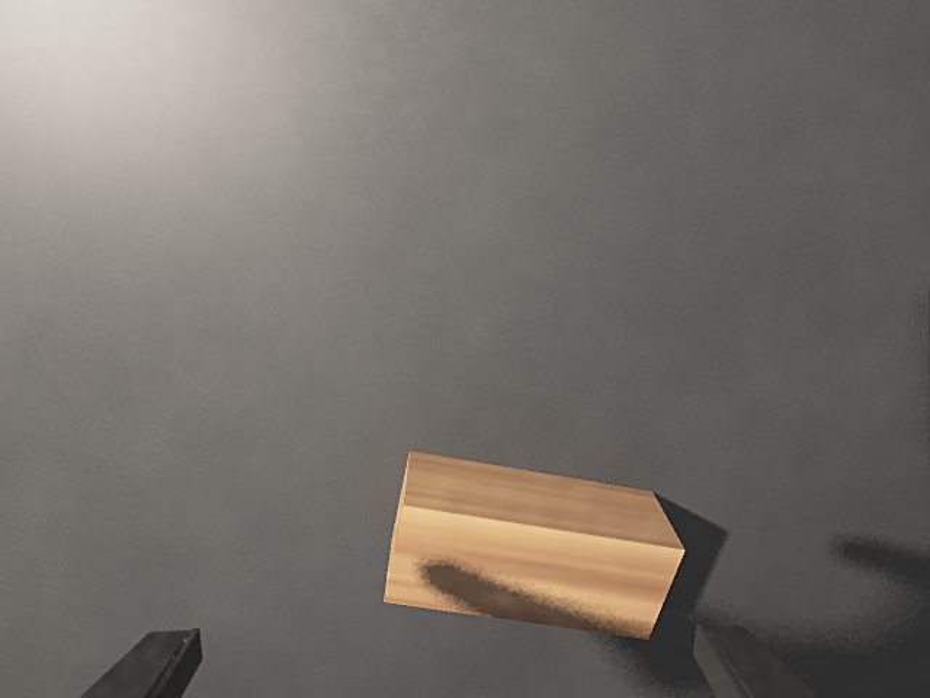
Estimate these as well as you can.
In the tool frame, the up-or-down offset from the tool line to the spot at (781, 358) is 2.9 cm up.
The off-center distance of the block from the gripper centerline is 1.9 cm right.
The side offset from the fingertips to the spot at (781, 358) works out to 8.7 cm right.
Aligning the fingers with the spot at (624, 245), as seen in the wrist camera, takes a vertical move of 5.9 cm up.
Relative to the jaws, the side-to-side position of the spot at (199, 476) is 6.9 cm left.
